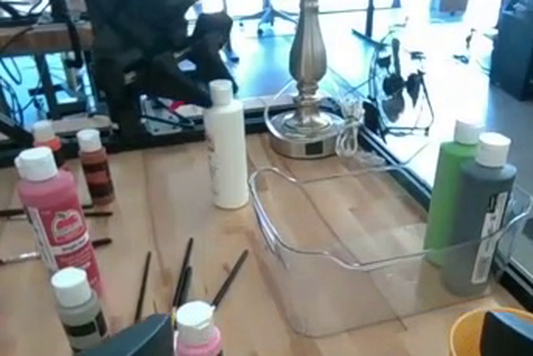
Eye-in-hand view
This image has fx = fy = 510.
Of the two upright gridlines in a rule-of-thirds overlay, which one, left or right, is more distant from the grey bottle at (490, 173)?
Left
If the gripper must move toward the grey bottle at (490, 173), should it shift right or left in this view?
Right
